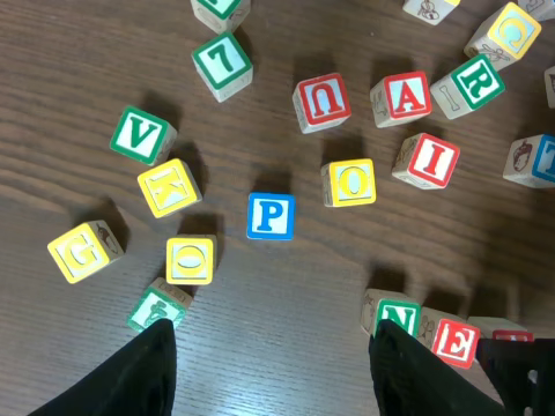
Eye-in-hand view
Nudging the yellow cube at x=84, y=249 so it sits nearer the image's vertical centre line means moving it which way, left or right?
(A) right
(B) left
(A)

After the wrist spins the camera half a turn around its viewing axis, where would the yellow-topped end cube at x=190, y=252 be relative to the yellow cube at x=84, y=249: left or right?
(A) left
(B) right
(A)

